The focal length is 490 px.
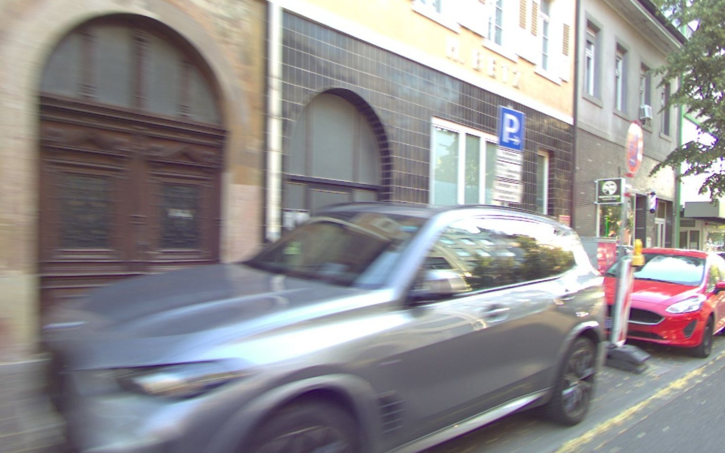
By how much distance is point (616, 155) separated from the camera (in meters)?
16.1

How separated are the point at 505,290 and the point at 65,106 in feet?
16.1

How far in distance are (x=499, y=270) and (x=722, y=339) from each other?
7.13 metres

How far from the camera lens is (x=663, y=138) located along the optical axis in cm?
1944

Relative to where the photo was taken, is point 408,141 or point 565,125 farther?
point 565,125

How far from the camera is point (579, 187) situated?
14.0 meters

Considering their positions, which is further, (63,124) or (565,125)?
(565,125)

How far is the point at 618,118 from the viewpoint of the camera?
1631 centimetres

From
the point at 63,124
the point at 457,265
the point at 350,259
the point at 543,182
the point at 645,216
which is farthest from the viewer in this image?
the point at 645,216

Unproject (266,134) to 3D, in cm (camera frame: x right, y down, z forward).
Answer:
(-136, -123, 689)

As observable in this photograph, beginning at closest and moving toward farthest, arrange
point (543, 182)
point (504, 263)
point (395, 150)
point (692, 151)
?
point (504, 263)
point (395, 150)
point (543, 182)
point (692, 151)

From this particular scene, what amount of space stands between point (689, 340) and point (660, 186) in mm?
14183

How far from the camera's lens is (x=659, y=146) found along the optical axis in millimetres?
19185

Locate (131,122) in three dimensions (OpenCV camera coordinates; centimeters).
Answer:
(-277, -120, 581)

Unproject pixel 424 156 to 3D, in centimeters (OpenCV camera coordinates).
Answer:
(114, -125, 935)

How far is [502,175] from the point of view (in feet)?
25.2

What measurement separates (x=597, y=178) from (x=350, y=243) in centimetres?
1255

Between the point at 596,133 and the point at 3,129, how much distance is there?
14.8 metres

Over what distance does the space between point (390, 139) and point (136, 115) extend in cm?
433

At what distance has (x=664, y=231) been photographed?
2037 cm

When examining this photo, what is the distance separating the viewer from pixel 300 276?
10.1ft

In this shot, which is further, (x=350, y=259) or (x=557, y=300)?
(x=350, y=259)

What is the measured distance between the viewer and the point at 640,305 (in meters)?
7.24
